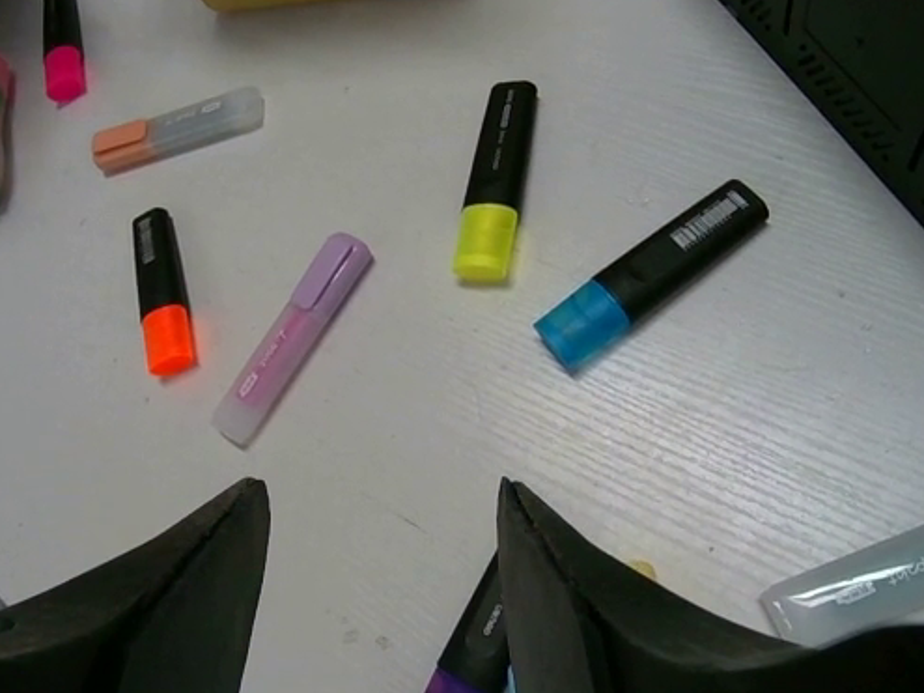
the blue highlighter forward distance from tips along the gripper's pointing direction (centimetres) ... 16.5
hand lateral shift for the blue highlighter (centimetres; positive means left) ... -11.9
